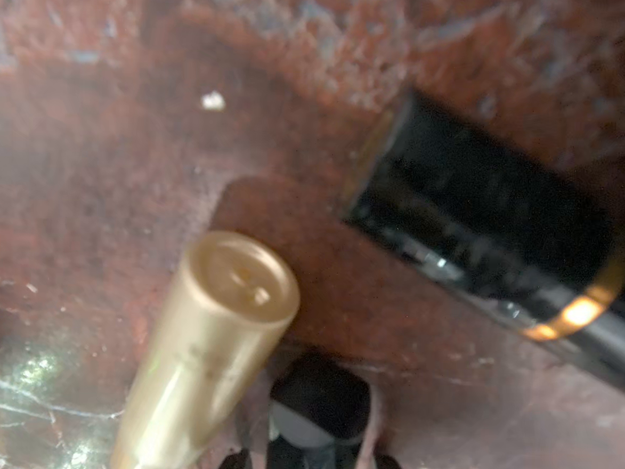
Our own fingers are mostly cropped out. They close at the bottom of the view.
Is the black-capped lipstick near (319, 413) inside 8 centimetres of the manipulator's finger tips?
Yes.
